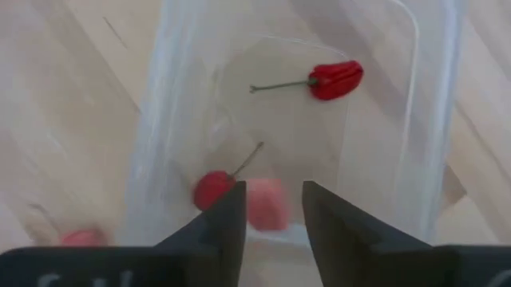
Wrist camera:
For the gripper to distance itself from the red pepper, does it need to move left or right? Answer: left
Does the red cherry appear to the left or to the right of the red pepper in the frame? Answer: left
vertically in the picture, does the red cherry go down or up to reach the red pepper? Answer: up
